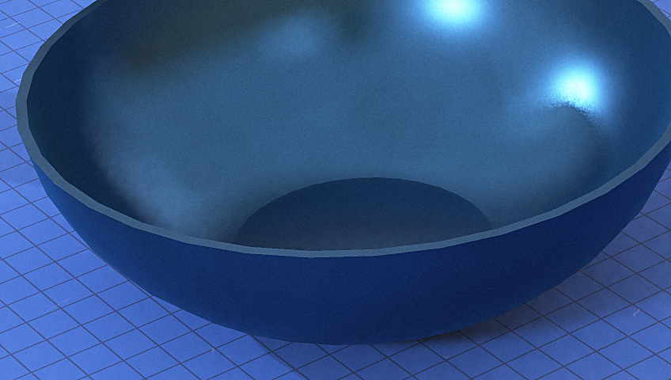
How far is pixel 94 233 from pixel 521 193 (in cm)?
14.4

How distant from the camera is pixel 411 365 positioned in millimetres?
717

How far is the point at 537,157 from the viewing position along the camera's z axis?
2.569ft

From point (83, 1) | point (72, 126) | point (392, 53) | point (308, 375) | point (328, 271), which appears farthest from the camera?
point (83, 1)

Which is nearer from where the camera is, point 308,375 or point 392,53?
point 308,375

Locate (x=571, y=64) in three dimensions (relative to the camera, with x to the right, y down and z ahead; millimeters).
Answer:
(69, -36, 788)

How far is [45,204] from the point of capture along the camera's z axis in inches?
31.46

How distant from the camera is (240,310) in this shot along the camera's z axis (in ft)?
2.236

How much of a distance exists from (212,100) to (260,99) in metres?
0.015

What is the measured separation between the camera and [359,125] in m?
0.808

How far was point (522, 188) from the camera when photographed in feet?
2.557

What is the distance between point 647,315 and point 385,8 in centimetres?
14.0

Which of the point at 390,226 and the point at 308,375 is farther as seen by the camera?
the point at 390,226

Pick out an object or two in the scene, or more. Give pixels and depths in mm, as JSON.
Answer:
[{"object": "bowl", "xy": [350, 153], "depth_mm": 804}]

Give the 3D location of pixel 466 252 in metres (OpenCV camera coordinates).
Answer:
(0.032, 0.015, 0.662)

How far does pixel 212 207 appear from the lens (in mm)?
781

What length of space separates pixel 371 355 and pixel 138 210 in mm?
86

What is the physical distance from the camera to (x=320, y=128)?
808 mm
